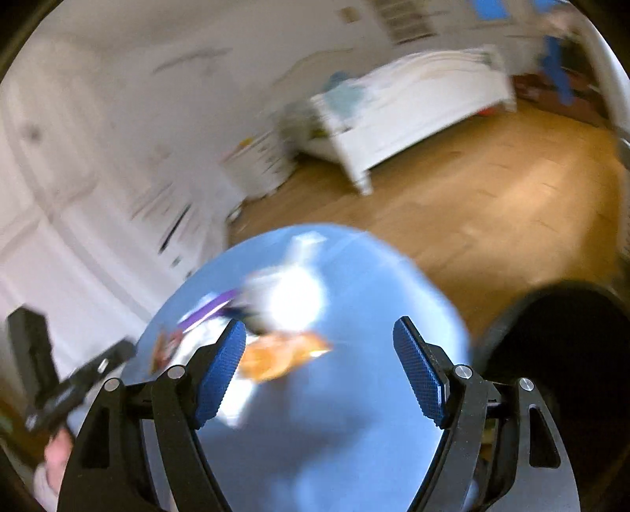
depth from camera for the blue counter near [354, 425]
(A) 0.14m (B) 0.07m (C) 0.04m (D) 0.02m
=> (A) 0.14m
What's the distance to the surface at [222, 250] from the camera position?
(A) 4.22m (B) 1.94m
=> (B) 1.94m
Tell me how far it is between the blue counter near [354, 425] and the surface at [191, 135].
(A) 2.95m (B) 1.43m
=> (A) 2.95m
